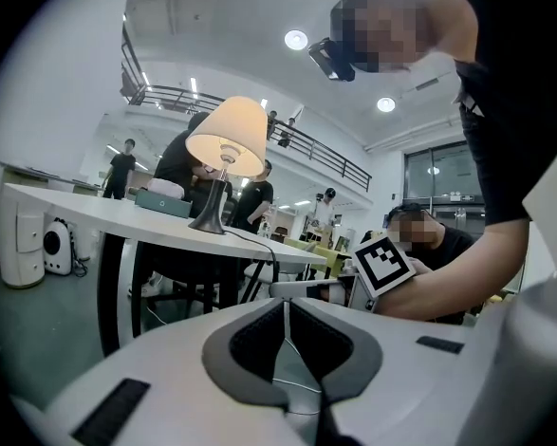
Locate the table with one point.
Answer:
(98,219)

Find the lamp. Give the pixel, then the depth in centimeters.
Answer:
(229, 139), 26.3 centimeters

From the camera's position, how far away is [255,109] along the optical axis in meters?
0.317

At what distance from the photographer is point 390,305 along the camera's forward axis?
0.393 ft

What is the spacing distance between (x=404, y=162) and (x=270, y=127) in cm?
427.9

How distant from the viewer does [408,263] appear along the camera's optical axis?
128 mm

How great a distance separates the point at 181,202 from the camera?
560mm

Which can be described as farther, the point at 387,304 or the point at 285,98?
the point at 285,98

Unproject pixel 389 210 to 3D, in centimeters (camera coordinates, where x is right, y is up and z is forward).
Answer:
(336.9, 43.0, 368.1)

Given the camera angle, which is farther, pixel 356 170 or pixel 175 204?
pixel 356 170

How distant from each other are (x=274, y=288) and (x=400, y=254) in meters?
0.175

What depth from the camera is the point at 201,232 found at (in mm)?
282

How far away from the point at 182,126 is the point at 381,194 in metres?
5.816

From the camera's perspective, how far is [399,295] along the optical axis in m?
0.119

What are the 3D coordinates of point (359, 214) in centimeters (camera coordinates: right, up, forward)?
(289.7, 31.6, 472.9)

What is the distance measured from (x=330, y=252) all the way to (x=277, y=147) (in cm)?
286.8

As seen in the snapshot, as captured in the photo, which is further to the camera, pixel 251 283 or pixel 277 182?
pixel 277 182

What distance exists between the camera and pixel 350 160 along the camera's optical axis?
14.003ft

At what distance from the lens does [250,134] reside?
0.298 meters
